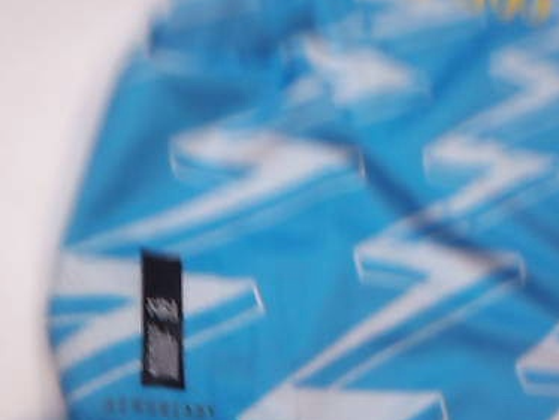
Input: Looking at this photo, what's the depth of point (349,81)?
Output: roughly 13.4 inches
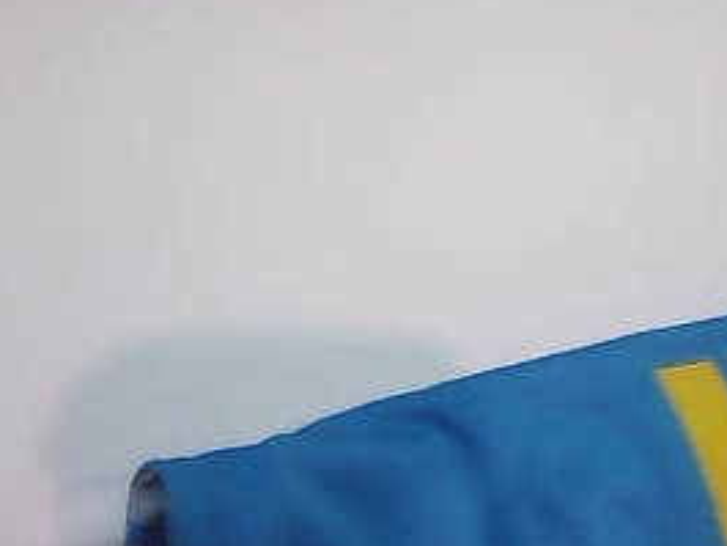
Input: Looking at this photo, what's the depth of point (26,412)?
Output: roughly 10.6 inches
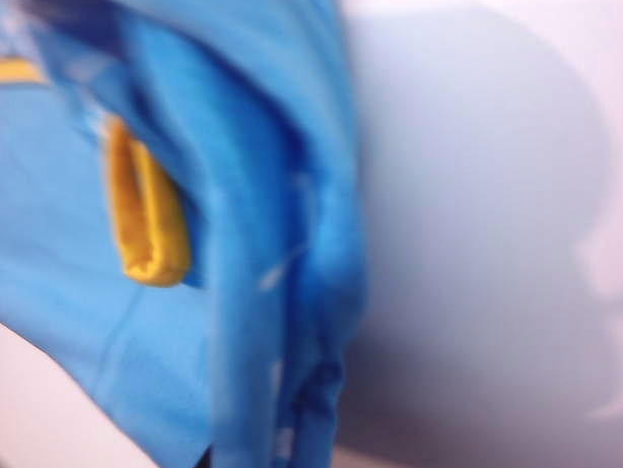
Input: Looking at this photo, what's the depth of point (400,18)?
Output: roughly 4.7 inches
